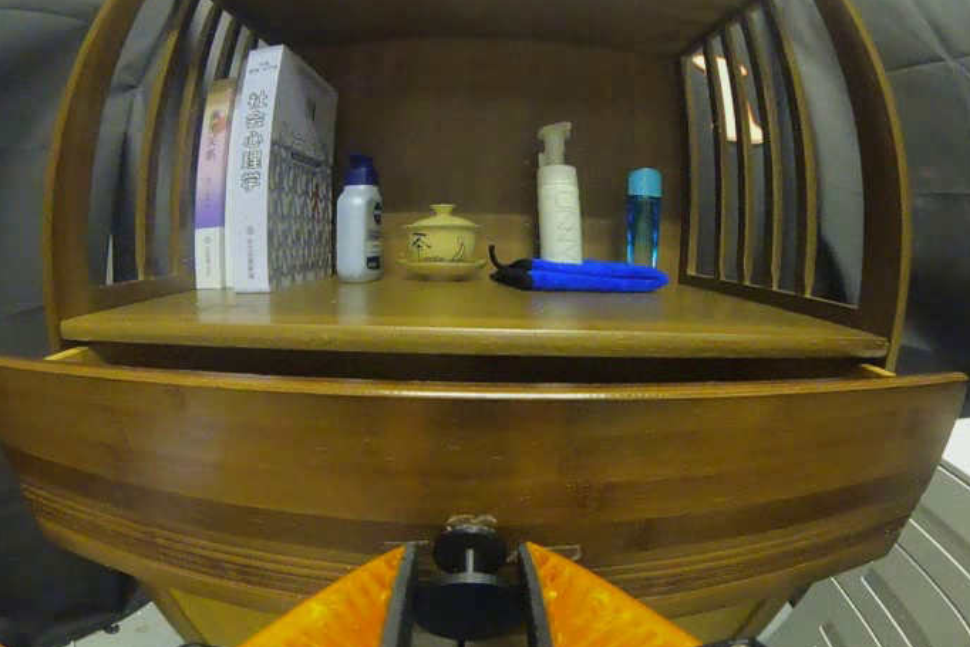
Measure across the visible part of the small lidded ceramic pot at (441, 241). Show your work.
True size ~ 6.8 cm
Edge pixels: (406, 242), (478, 242)
Size in the image = 478 - 406 = 72 px
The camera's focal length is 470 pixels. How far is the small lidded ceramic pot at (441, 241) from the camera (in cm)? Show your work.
Distance from the camera = focal length * true size / size in the image = 470 * 6.8 / 72 = 44.4 cm
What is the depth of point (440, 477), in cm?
15.6
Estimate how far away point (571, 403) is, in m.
0.15
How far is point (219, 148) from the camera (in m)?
0.34
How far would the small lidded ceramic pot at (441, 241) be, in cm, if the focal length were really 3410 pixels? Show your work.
Distance from the camera = focal length * true size / size in the image = 3410 * 6.8 / 72 = 322.1 cm
